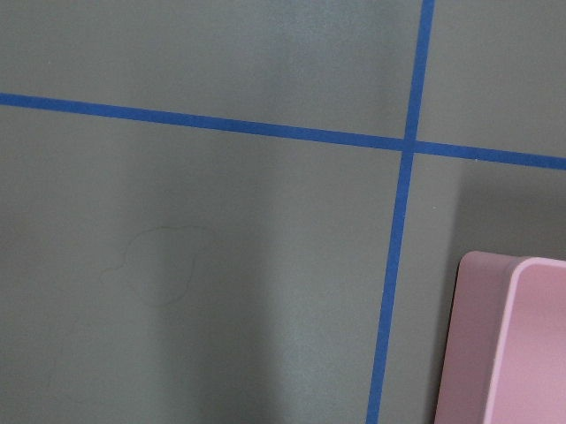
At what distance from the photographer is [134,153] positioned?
0.350 m

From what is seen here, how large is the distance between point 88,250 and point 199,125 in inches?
5.69

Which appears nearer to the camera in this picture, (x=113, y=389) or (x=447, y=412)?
(x=447, y=412)

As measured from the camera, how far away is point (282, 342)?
1.150ft

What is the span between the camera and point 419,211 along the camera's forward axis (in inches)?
13.48

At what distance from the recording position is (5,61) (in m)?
0.351

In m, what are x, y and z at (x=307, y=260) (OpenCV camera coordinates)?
(0.020, 0.042, 0.347)

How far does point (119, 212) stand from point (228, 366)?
163 millimetres

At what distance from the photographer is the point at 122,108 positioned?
0.349m

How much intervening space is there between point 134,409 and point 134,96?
27.2 cm

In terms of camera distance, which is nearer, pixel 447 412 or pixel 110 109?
pixel 447 412

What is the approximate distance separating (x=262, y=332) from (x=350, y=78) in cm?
22.8

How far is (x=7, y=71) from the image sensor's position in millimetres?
352

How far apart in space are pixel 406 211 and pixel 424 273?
54 millimetres

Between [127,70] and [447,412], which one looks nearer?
[447,412]

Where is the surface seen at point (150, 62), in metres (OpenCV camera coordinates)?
(-0.113, -0.126, 0.347)

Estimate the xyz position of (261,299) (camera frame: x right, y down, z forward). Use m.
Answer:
(-0.020, 0.076, 0.350)

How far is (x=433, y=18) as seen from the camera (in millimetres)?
336

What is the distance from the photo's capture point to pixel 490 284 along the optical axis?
0.911 ft

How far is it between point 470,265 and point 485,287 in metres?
0.033

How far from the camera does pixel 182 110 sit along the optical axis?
1.139ft
